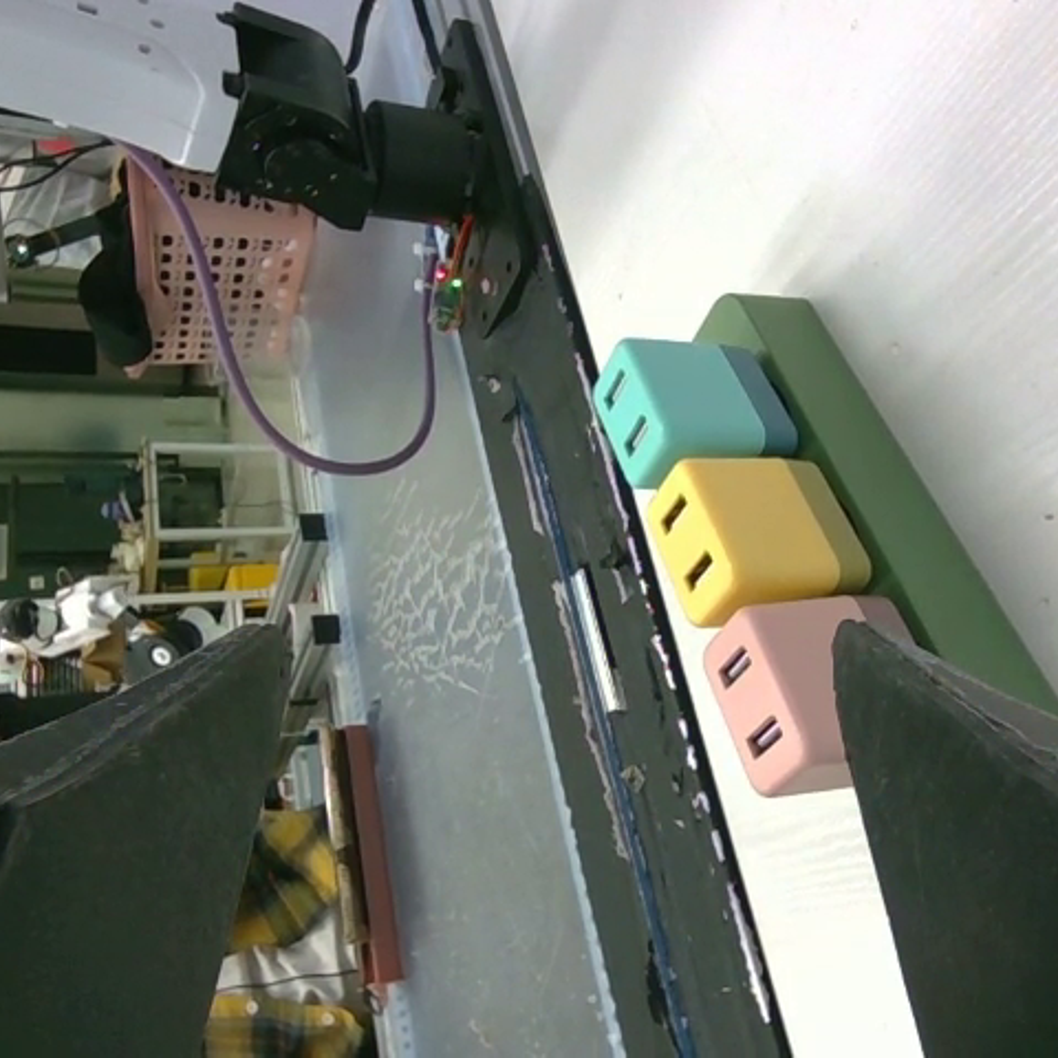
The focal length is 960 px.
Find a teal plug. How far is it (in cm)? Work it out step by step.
Location: (682, 408)
Opposite edges: (602, 422), (769, 383)
Apparent span = √((769 - 602)² + (422 - 383)²) = 171 px
Real span ≈ 4.9 cm
Depth = focal length · real span / apparent span = 960 · 4.9 / 171 = 27.5 cm
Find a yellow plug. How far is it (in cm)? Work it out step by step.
Location: (748, 541)
Opposite edges: (656, 553), (841, 510)
Apparent span = √((841 - 656)² + (553 - 510)²) = 190 px
Real span ≈ 4.9 cm
Depth = focal length · real span / apparent span = 960 · 4.9 / 190 = 24.8 cm
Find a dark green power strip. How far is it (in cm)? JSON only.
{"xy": [900, 521], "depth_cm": 25.3}
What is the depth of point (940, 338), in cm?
26.2
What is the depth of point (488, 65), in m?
0.536
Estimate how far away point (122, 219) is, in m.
0.893
